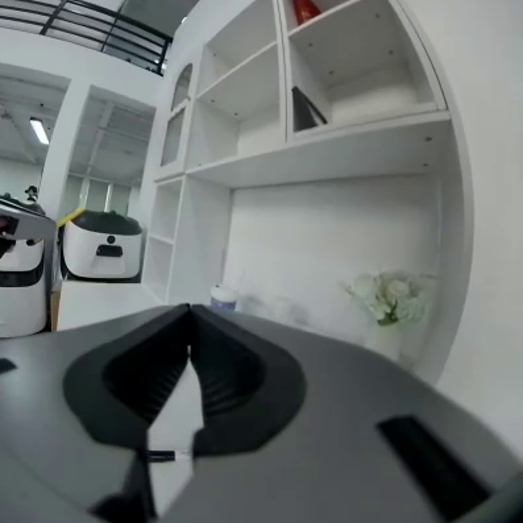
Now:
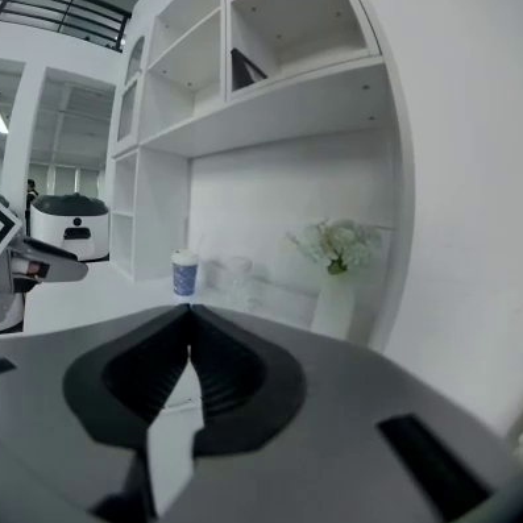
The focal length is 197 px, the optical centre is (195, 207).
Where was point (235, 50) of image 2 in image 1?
[296, 89]
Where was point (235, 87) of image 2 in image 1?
[296, 128]
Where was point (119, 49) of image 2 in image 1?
[160, 73]
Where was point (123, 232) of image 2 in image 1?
[158, 257]
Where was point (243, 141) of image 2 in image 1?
[291, 178]
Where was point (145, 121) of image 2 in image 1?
[192, 150]
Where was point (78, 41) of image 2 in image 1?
[121, 62]
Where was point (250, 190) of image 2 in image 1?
[296, 228]
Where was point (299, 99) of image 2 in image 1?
[362, 146]
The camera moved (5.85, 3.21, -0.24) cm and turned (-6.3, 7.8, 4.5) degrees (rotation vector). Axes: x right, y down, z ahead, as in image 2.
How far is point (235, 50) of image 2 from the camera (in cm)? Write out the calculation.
Same point in image 1: (296, 89)
Lens distortion: too large to triangulate
Estimated depth: about 35.7 cm
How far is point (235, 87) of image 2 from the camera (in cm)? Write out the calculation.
Same point in image 1: (296, 128)
Lens distortion: too large to triangulate
Estimated depth: about 36.8 cm
